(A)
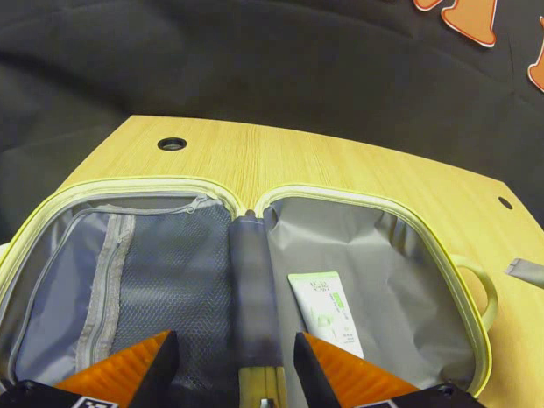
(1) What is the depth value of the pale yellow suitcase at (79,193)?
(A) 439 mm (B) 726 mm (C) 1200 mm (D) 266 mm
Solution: (D) 266 mm
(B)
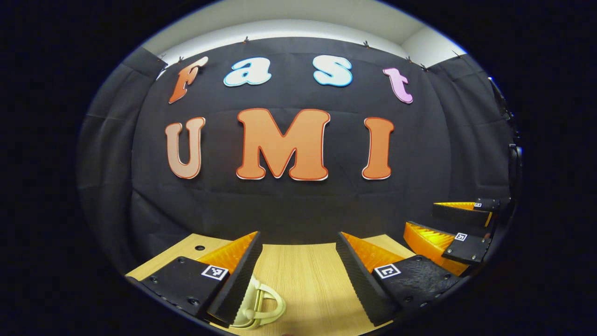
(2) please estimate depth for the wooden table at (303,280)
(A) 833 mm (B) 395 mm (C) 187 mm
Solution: (B) 395 mm
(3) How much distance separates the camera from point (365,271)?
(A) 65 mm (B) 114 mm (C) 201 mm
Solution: (A) 65 mm
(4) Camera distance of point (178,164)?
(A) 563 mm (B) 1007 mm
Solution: (A) 563 mm
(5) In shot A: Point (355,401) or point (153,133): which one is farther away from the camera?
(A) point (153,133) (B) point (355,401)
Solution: (A) point (153,133)
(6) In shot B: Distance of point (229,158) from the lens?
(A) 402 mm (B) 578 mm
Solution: (B) 578 mm
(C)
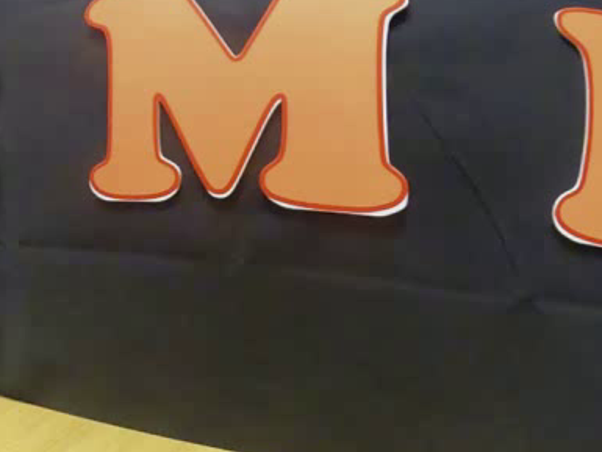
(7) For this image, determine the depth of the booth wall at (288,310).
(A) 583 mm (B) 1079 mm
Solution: (A) 583 mm
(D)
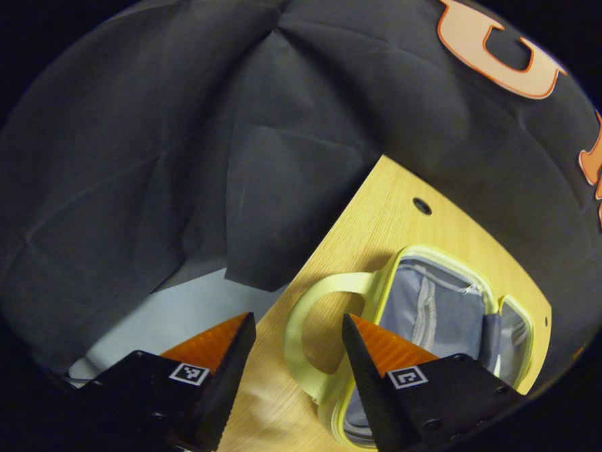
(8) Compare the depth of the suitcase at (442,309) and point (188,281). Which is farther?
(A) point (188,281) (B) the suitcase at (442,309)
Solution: (A) point (188,281)
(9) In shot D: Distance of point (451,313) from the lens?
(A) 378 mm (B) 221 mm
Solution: (B) 221 mm
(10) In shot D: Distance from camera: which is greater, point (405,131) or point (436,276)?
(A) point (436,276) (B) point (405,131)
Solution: (B) point (405,131)
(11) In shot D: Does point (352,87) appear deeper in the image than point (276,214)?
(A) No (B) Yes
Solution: (A) No
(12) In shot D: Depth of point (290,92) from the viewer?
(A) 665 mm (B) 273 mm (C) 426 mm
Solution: (C) 426 mm
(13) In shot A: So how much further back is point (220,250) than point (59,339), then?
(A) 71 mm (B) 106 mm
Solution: (B) 106 mm
